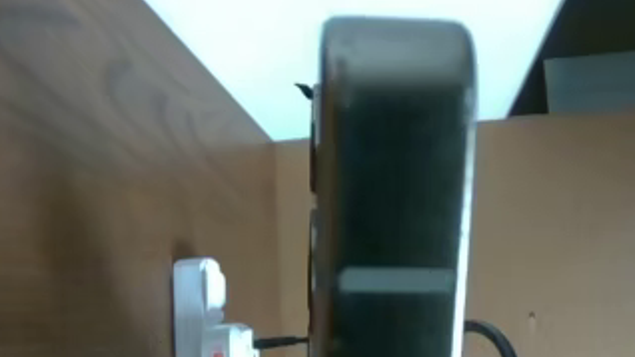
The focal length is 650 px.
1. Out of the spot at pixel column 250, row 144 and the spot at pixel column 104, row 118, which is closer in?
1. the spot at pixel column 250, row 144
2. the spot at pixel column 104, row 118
2
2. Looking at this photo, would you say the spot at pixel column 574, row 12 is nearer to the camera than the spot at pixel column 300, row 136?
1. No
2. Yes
2
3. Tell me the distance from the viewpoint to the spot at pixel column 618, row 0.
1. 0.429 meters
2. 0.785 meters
2
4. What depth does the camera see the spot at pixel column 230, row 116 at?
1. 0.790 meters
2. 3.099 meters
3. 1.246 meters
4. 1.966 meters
1
